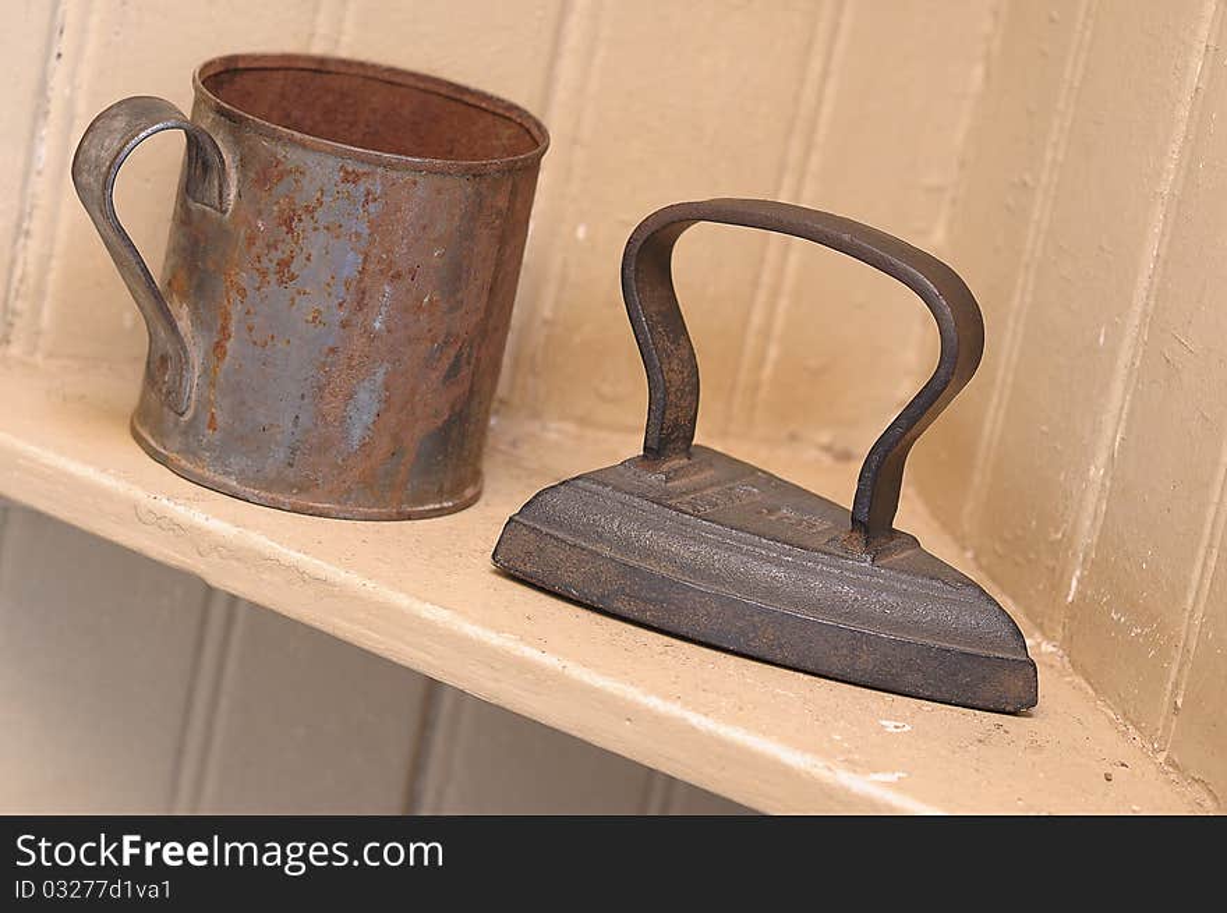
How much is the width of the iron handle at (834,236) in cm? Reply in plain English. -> That'd be about 9.5cm.
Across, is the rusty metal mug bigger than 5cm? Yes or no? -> Yes.
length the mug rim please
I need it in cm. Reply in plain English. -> Around 10.4cm long.
